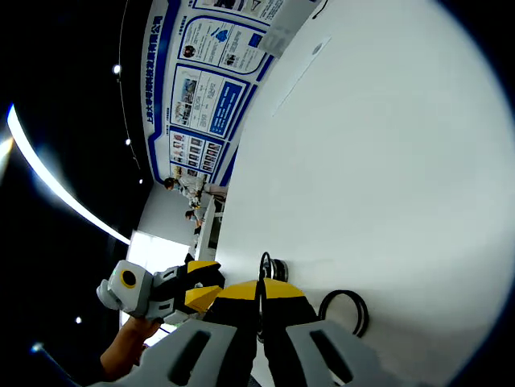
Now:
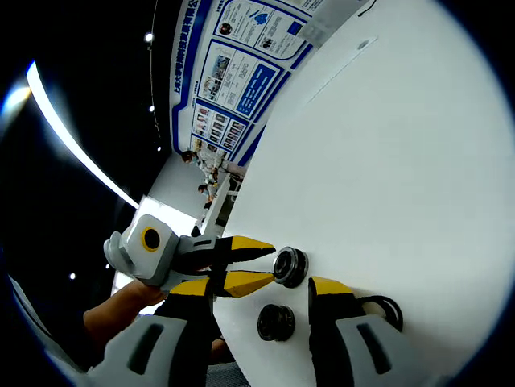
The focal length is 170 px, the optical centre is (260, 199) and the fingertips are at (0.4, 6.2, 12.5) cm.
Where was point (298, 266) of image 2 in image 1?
[278, 274]
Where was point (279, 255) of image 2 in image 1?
[261, 266]
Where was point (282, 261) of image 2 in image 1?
[264, 272]
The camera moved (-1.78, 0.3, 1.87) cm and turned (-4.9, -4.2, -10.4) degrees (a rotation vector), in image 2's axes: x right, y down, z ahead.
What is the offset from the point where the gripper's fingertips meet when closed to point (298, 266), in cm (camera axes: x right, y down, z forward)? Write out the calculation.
Same point in image 1: (278, 274)
Lens distortion: too large to triangulate
Depth ~ 15.0 cm
Right of the camera ~ 3.6 cm
Down from the camera ~ 6.4 cm
Offset = (right, down, depth) - fingertips = (3.6, 6.4, 15.0) - (0.4, 6.2, 12.5) = (3.2, 0.2, 2.5) cm
Between the fingers? no
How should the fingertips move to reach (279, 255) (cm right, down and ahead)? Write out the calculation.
Same point in image 1: (261, 266)
Lens distortion: too large to triangulate
Depth ~ 17.7 cm
Right of the camera ~ 2.0 cm
Down from the camera ~ 6.0 cm
Offset = (right, down, depth) - fingertips = (2.0, 6.0, 17.7) - (0.4, 6.2, 12.5) = (1.6, -0.2, 5.2) cm
Between the fingers? no
